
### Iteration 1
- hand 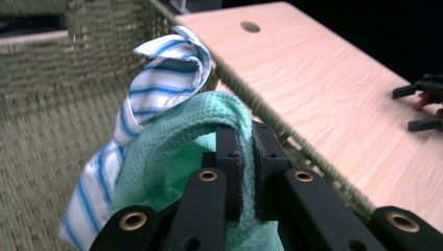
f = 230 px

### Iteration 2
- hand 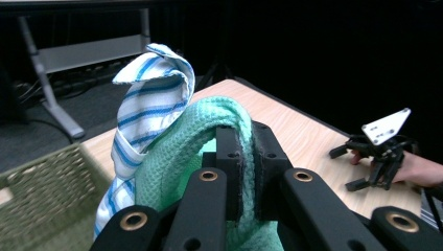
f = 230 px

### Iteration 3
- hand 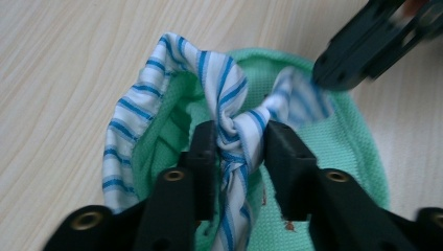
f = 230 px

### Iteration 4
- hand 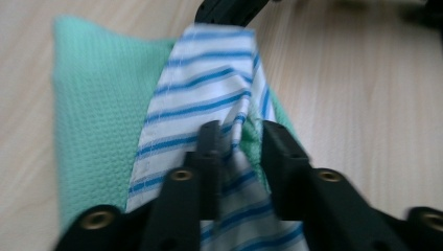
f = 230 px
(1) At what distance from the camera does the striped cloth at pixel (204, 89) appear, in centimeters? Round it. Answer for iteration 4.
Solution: 10
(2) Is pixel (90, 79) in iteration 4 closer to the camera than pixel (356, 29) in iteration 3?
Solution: no
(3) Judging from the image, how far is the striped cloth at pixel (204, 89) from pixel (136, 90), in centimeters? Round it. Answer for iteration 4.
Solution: 5
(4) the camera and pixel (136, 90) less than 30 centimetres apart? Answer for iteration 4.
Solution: yes
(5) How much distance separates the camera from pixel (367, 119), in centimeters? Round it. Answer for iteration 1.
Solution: 41
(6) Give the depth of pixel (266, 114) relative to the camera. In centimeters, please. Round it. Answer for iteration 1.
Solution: 18
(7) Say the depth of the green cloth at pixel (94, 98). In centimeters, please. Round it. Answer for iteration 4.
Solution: 13
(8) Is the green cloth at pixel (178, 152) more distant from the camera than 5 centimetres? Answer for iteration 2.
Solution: yes
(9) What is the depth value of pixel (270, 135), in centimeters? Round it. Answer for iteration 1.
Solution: 9
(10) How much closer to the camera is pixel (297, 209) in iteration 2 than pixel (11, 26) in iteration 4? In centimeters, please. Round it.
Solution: 10
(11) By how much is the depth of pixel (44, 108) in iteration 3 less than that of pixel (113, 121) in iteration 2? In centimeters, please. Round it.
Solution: 132
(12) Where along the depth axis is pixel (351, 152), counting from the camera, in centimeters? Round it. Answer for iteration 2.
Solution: 53
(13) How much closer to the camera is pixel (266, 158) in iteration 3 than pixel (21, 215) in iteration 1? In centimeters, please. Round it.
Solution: 10
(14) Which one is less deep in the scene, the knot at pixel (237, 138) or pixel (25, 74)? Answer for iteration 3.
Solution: knot at pixel (237, 138)
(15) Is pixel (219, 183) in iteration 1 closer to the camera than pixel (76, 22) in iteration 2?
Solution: yes
